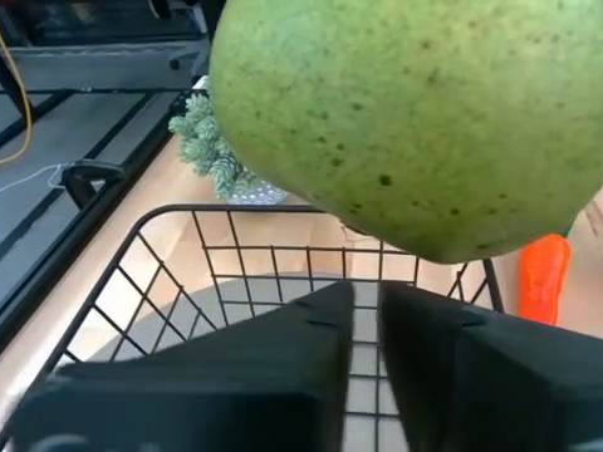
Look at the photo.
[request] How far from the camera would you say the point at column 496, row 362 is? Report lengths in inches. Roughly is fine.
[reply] approx. 2 in
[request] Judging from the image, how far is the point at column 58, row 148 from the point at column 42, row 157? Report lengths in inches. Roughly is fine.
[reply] approx. 4 in
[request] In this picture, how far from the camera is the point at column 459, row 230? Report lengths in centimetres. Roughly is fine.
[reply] approx. 7 cm
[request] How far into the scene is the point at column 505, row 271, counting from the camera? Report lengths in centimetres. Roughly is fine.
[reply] approx. 36 cm
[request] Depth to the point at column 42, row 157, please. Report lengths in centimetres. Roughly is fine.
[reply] approx. 252 cm
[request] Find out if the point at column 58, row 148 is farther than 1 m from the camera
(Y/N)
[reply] Y
